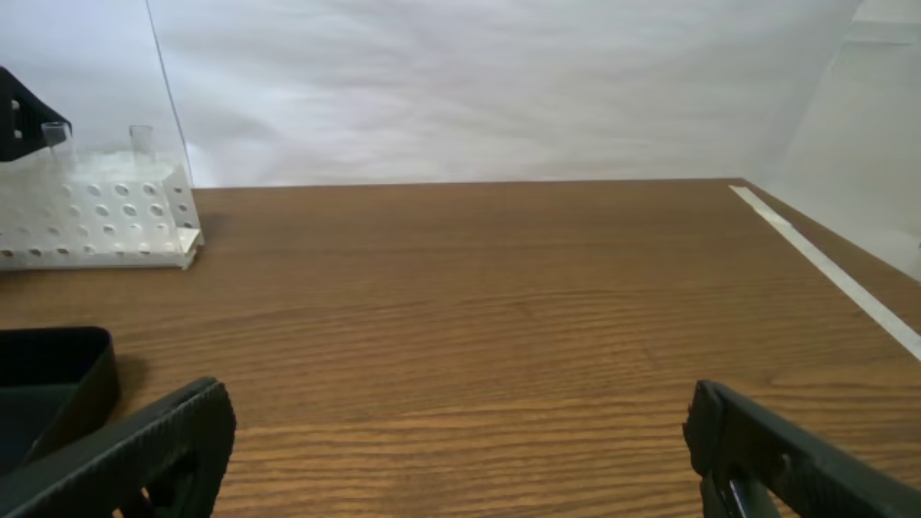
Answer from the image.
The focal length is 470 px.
Would the rack at (100,216) be on the right or left hand side of a person looking over the camera's shoulder?

Left

If the arm reached for the image centre instead of the rack at (100,216), which way would it be off from the rack at (100,216), left or right?

Right

If this photo were rotated a quarter turn clockwise, which part would the tray at (58,370) end up in, top or bottom?

Top

